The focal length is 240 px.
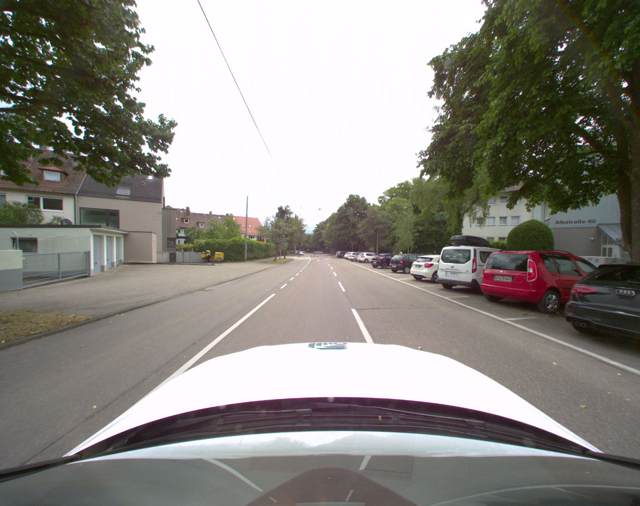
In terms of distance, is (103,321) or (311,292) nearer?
(103,321)

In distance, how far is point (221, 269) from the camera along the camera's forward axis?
61.2ft

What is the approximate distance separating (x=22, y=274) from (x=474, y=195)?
29.0 meters

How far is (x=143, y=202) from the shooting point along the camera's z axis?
2789 cm

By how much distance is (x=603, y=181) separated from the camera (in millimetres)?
9427

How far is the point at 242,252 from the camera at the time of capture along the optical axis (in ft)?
101

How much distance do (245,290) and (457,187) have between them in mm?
9843

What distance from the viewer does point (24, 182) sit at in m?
5.91

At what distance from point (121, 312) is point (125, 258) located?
1707cm

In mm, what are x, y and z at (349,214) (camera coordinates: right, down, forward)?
(5624, -8232, 54387)

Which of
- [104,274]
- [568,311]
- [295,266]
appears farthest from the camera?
[295,266]

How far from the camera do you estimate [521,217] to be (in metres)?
29.8

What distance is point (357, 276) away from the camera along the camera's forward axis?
48.6 feet

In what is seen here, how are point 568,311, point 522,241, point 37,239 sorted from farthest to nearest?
point 522,241, point 37,239, point 568,311

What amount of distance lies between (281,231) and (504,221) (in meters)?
29.3

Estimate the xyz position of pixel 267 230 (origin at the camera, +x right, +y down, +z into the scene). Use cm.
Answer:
(-753, -276, 3161)

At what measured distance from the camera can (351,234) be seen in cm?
5304

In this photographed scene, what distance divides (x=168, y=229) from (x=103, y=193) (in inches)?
281

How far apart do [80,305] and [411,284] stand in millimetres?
11602

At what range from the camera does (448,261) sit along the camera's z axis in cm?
971

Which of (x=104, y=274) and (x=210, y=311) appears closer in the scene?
(x=210, y=311)

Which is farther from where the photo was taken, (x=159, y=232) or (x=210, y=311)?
(x=159, y=232)

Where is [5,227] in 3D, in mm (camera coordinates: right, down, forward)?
(-13736, -1031, 10318)
